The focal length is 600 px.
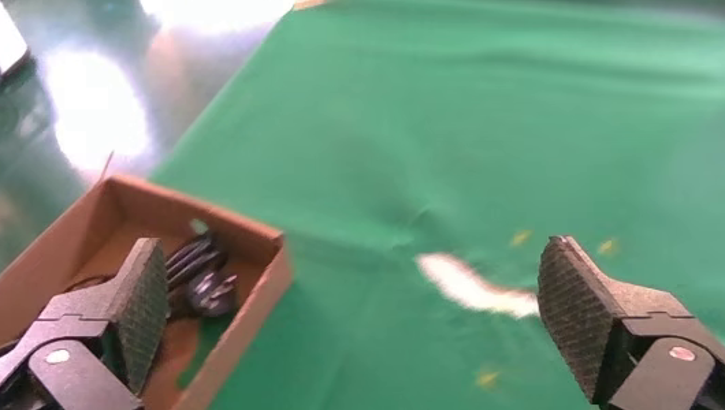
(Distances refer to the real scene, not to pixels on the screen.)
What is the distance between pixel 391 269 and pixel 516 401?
0.436 ft

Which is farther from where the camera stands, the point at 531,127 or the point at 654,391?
the point at 531,127

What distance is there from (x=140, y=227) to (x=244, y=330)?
17.0cm

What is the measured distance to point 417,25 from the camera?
0.689 meters

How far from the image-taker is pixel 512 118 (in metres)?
0.572

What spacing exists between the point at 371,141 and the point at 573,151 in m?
0.179

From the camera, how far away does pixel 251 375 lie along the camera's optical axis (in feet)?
1.347

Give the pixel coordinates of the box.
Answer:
(244, 309)

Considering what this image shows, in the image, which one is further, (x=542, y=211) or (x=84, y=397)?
(x=542, y=211)

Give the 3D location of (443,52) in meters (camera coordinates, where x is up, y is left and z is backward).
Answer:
(0.162, -0.085, -0.650)

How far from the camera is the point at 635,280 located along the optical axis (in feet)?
1.462

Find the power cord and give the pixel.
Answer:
(200,279)

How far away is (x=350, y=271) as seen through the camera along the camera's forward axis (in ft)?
1.530

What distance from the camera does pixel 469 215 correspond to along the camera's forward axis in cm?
49.8

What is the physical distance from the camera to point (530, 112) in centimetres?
57.6

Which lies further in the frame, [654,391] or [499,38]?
[499,38]

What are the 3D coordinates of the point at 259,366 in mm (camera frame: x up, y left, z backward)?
(-115, 74, -414)

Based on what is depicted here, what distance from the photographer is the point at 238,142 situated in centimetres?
57.6

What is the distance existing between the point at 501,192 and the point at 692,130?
0.184 m
